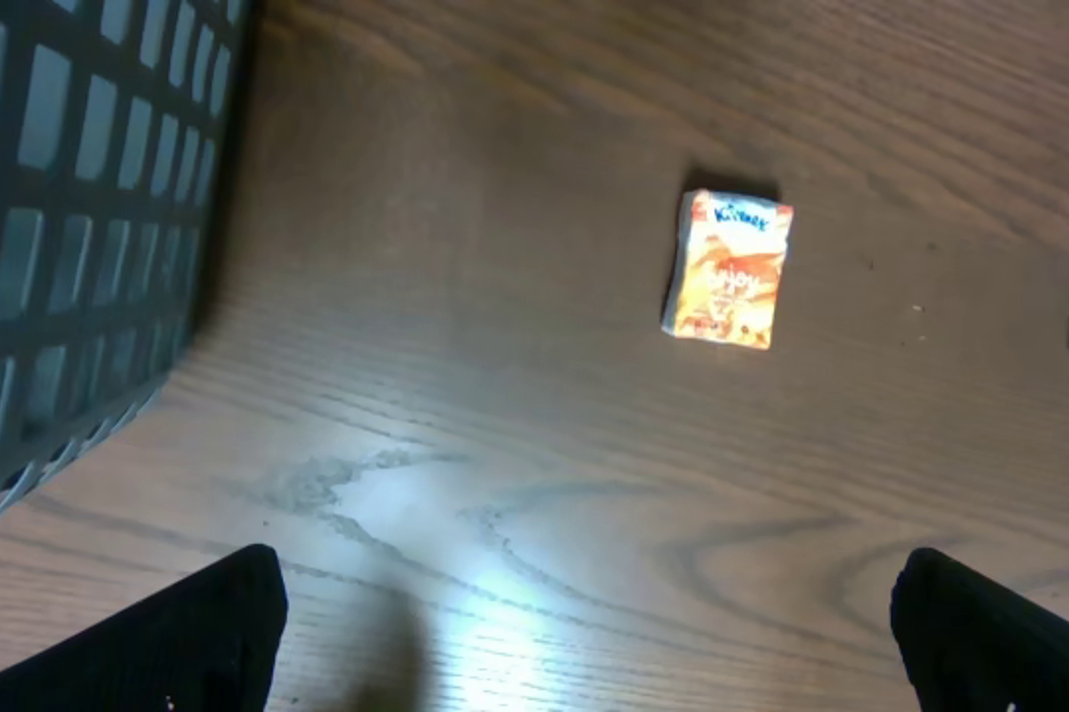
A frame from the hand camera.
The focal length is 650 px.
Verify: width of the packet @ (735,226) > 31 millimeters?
Yep
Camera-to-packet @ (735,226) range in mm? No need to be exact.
309
